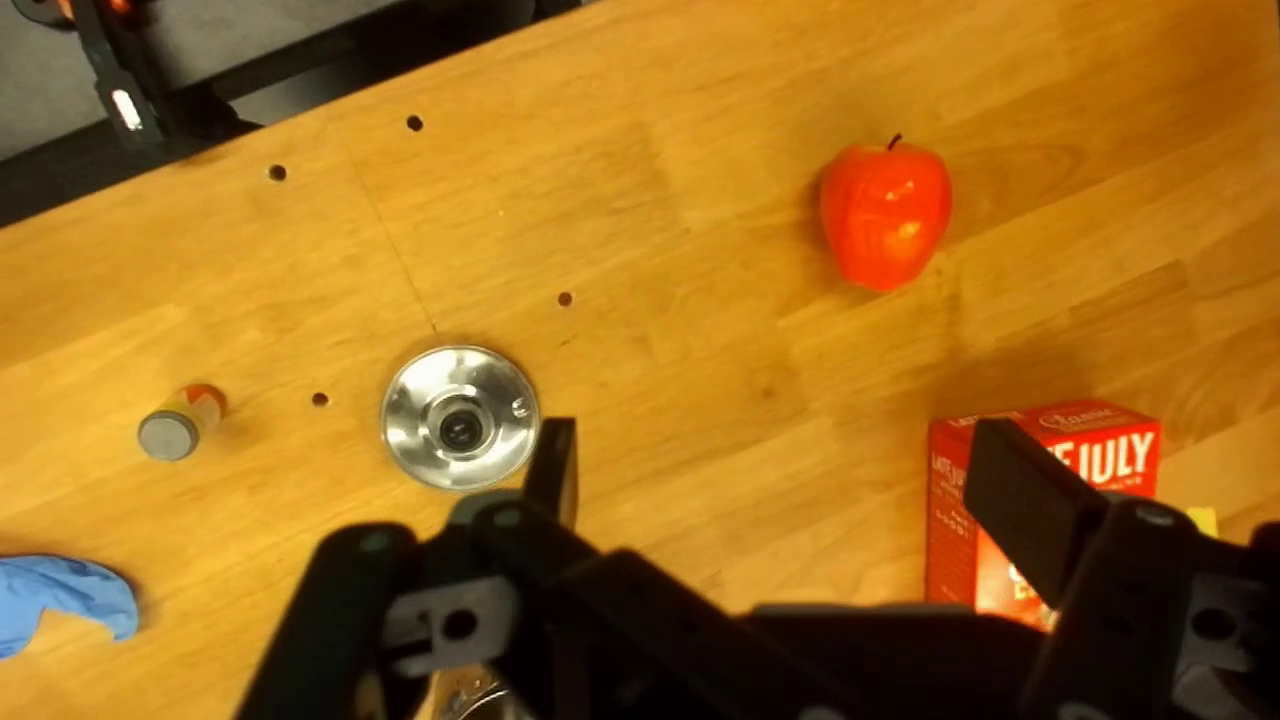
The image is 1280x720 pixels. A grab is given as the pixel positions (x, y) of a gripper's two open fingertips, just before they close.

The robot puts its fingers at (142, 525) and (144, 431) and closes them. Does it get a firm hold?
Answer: No

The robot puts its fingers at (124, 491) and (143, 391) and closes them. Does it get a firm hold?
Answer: No

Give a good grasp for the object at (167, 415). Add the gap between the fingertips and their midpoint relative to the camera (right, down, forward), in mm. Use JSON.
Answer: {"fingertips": [[155, 385], [224, 450]], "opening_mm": 50, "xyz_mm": [-251, 31, 407]}

